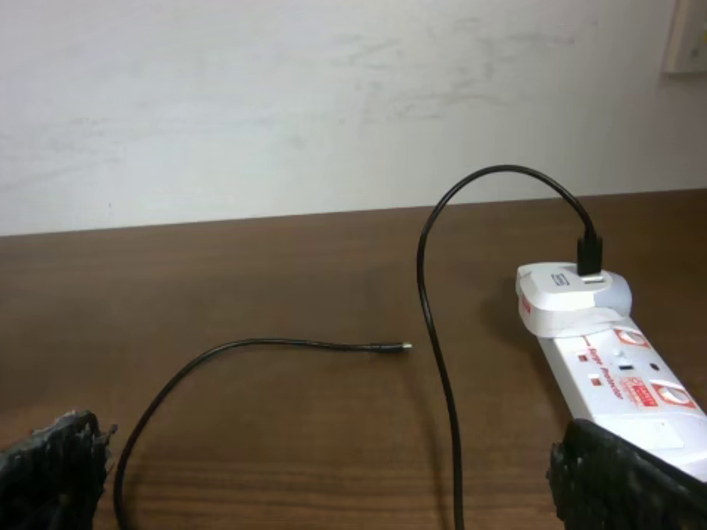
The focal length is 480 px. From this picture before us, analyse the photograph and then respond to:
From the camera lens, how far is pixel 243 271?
512mm

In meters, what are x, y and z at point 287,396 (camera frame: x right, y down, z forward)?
(-0.048, 0.095, 0.344)

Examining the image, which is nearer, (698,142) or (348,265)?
(348,265)

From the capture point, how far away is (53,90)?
1.820 ft

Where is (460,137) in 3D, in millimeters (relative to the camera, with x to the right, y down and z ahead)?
(128, -154, 582)

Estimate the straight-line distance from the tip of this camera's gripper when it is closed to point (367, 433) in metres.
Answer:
0.229

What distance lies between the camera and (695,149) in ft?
1.921

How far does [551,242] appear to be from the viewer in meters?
0.515

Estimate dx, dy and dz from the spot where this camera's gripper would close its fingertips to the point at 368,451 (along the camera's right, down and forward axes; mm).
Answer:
(13, 81, 203)

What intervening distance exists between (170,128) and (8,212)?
27.4cm

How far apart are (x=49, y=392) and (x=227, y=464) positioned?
0.579 ft

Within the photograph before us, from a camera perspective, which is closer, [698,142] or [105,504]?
[105,504]

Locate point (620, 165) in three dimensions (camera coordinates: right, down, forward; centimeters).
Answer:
(32.8, -12.2, 59.7)

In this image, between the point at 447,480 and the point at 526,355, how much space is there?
128 mm

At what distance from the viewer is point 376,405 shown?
0.331 m

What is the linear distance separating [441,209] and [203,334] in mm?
317

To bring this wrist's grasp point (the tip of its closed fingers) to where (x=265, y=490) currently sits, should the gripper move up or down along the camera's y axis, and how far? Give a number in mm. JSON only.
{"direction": "down", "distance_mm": 99}

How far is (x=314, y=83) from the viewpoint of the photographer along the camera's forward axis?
0.551 meters

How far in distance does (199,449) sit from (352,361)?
0.127 m

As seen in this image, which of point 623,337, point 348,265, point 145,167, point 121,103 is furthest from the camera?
point 145,167

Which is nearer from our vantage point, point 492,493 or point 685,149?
point 492,493

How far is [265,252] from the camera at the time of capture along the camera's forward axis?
1.795ft

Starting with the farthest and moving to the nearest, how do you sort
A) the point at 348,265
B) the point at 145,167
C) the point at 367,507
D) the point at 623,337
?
the point at 145,167, the point at 348,265, the point at 623,337, the point at 367,507

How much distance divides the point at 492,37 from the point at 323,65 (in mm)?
189

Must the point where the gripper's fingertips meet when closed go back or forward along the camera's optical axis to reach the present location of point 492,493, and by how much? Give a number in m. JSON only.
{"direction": "forward", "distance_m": 0.173}

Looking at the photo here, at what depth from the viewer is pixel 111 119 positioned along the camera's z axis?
57.2 cm

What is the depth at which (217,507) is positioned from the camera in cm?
27.1
